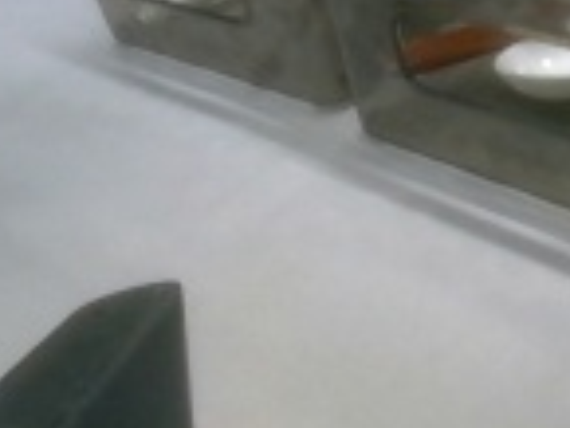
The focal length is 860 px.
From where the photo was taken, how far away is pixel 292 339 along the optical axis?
0.827ft

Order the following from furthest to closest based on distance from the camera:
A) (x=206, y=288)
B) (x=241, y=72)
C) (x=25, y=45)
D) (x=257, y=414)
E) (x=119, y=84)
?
(x=25, y=45) > (x=119, y=84) > (x=241, y=72) > (x=206, y=288) > (x=257, y=414)

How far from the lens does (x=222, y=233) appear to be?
0.30m

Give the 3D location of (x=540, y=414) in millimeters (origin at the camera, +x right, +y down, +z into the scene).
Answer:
(65, 51, 208)

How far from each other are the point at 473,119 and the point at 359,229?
5.1 cm

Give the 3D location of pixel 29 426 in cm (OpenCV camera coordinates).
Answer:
(-2.0, 1.7, 7.1)

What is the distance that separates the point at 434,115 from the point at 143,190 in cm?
11.5

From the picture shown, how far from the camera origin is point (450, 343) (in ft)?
0.77

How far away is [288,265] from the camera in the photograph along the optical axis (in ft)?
0.91

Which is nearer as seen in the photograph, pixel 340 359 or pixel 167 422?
pixel 167 422

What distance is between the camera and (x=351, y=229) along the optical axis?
0.925 feet

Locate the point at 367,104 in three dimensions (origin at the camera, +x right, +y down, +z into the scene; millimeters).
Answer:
(30, -38, 303)

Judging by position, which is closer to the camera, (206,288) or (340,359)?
(340,359)

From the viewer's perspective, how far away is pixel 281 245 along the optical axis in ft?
0.93

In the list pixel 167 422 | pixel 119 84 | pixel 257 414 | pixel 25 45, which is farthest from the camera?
pixel 25 45

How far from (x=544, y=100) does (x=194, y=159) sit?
5.53 inches

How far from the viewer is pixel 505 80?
0.25 m

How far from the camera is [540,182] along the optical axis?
0.26m

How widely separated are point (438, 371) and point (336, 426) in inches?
1.24

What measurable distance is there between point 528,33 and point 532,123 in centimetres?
3.1

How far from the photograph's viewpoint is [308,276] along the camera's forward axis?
270 millimetres

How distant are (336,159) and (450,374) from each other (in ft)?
0.36

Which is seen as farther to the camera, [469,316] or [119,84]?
[119,84]
